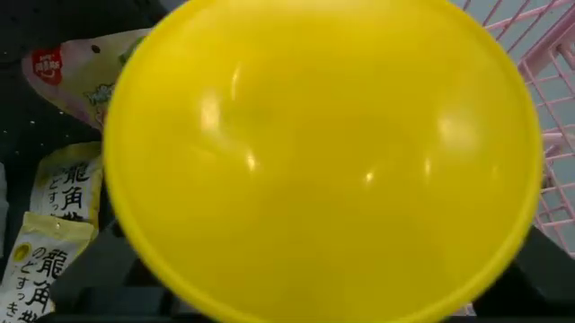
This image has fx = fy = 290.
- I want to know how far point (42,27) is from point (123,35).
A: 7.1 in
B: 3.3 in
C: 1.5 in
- B
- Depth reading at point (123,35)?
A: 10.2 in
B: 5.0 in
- A
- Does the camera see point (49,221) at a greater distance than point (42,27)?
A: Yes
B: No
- A
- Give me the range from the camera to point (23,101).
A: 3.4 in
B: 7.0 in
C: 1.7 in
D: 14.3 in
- D
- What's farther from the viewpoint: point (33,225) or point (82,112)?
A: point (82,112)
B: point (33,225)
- B
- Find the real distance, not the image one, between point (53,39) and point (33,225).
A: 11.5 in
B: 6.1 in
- A
